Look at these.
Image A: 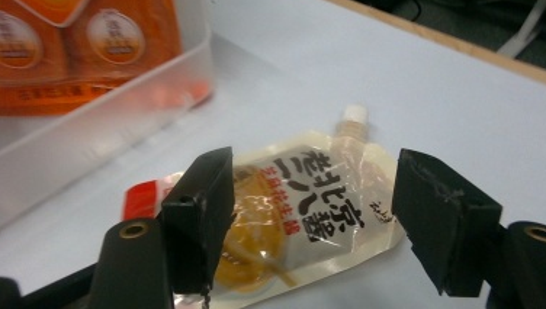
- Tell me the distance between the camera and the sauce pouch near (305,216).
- 6.7 inches
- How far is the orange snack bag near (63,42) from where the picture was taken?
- 8.9 inches
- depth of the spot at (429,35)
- 12.3 inches
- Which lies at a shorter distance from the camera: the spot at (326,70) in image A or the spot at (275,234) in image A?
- the spot at (275,234) in image A
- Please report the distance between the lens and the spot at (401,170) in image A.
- 3.7 inches
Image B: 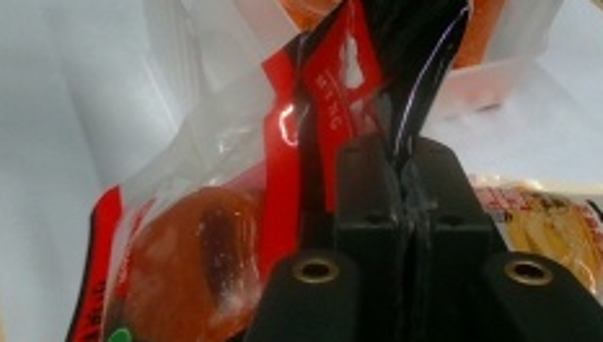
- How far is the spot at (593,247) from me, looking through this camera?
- 11.2 inches
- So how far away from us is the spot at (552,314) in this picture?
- 2.3 inches
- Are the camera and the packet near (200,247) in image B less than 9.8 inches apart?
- yes
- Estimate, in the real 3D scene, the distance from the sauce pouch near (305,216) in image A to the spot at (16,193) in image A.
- 6.5 inches
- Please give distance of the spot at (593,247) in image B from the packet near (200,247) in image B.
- 9.4 inches
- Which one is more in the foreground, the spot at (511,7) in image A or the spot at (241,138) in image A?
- the spot at (241,138) in image A
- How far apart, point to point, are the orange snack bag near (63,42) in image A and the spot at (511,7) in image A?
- 75.3 inches
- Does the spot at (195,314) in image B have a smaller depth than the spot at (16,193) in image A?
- yes
